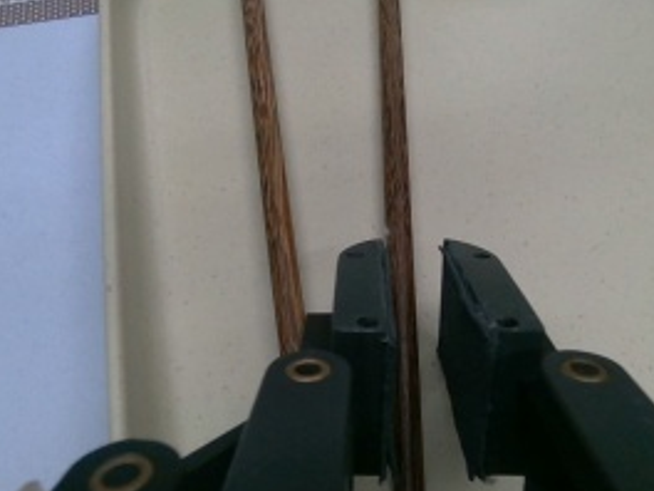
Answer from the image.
The point at column 75, row 422 — depth?
a) 11.0 cm
b) 7.3 cm

a)

The point at column 380, row 234 — depth?
a) 21.4 cm
b) 12.9 cm
c) 59.2 cm
d) 35.6 cm

b)

The point at column 263, row 254 — depth?
a) 58.3 cm
b) 6.0 cm
c) 12.7 cm
d) 27.3 cm

c)

The point at column 518, row 435 — depth?
a) 2.7 cm
b) 7.2 cm
c) 4.5 cm
d) 1.7 cm

b)

The point at column 447, row 430 — depth?
a) 9.3 cm
b) 5.3 cm
c) 16.2 cm
d) 28.3 cm

a)

The point at column 462, row 219 — depth?
a) 23.0 cm
b) 13.0 cm
c) 40.7 cm

b)

